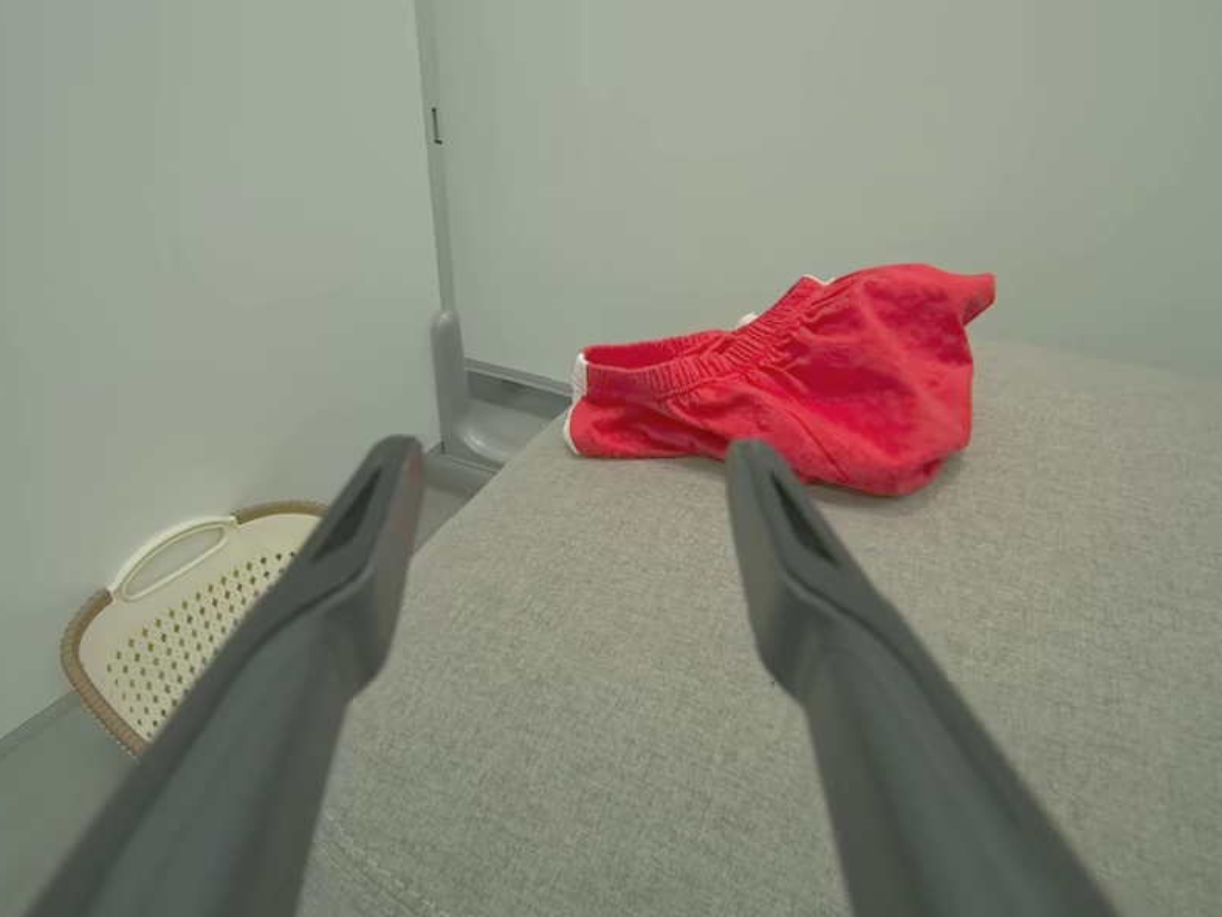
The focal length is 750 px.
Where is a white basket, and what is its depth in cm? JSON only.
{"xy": [149, 629], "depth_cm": 60.0}
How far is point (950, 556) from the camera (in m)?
0.309
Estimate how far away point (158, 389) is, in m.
0.571
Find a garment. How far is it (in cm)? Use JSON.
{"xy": [837, 378], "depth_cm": 35.0}
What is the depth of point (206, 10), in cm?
52.2
